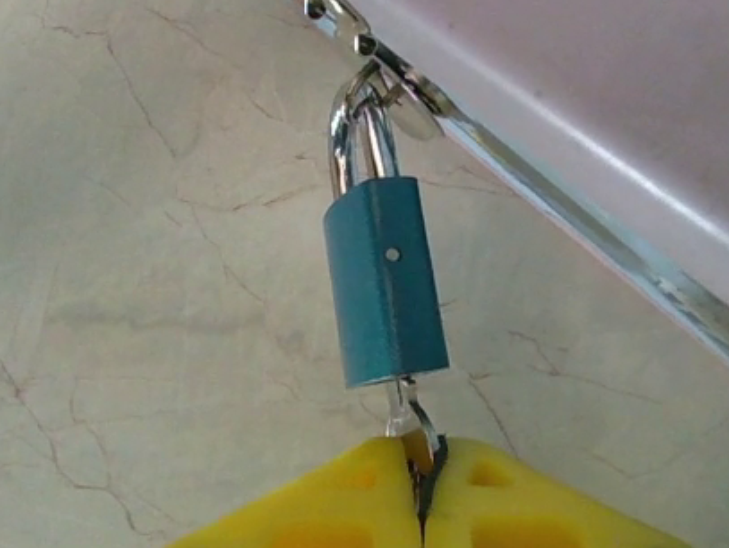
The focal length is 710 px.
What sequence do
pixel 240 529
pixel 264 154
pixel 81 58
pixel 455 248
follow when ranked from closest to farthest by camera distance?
pixel 240 529
pixel 455 248
pixel 264 154
pixel 81 58

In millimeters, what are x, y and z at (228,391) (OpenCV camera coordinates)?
(-27, 23, 145)

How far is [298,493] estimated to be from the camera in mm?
79

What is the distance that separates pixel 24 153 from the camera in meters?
0.206

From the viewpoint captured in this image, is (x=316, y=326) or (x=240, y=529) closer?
(x=240, y=529)

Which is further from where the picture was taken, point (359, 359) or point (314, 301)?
point (314, 301)

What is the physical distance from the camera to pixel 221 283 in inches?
6.08

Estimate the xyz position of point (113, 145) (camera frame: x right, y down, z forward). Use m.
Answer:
(-0.066, -0.034, 0.188)

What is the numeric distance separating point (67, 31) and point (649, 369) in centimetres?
19.7

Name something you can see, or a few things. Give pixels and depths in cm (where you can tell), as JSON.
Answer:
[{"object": "key", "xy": [416, 423], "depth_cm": 9.0}, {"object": "tin", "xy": [706, 54]}, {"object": "padlock", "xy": [384, 283], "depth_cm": 8.5}]

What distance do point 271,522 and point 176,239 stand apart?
0.339 ft

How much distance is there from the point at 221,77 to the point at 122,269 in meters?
0.053

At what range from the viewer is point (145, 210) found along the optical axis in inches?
6.83

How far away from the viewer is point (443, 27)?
61 mm

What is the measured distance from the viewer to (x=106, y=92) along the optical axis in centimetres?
19.7

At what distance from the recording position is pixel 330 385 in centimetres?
13.4

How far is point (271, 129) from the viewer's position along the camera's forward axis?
161mm

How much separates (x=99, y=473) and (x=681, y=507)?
11.5cm
